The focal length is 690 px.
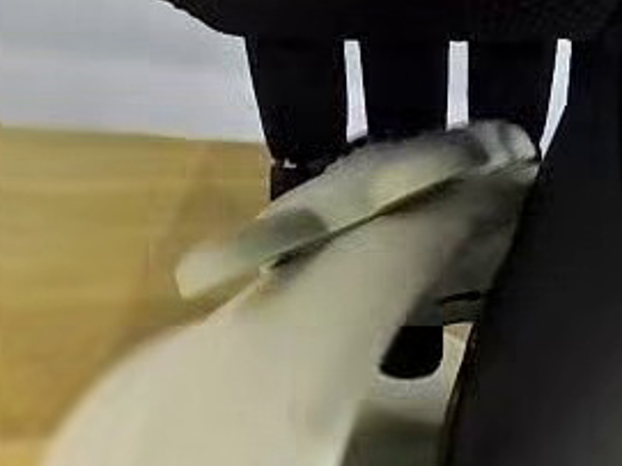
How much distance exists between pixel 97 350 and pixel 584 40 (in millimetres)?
167

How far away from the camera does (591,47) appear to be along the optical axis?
0.07m

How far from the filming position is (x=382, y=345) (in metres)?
0.09

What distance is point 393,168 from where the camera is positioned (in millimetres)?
94

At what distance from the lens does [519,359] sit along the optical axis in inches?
3.00

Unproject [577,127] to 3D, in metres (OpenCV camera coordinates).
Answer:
(0.026, -0.010, 0.064)

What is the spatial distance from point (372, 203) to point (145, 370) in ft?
0.15

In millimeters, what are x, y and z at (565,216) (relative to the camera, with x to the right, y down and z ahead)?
(25, -1, 66)

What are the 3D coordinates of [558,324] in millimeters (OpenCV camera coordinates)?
(25, 10, 69)

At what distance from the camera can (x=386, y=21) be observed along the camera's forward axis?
76mm

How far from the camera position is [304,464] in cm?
8.3

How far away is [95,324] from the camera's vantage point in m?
0.21

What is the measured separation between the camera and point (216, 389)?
0.317 ft

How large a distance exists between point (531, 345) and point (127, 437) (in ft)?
0.21

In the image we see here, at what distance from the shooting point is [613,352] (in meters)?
0.07
